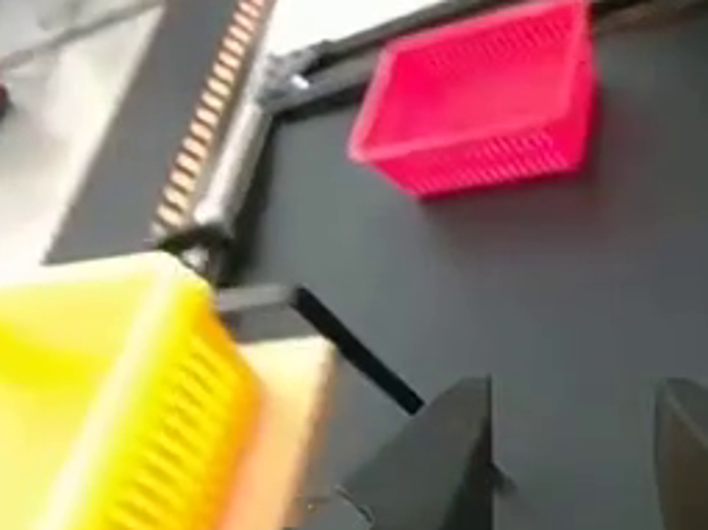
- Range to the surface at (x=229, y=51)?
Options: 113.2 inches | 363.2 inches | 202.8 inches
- 113.2 inches
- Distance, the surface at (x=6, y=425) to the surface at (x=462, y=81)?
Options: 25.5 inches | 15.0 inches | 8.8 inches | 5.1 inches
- 15.0 inches
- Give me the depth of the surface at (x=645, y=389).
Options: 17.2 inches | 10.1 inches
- 17.2 inches
